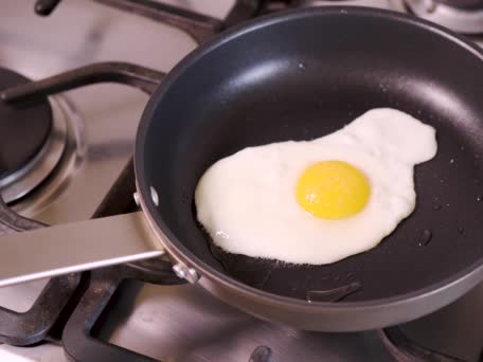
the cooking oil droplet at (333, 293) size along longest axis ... 28 mm
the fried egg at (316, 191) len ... 128 mm
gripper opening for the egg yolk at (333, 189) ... 39 mm
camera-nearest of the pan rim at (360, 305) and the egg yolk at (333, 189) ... The pan rim
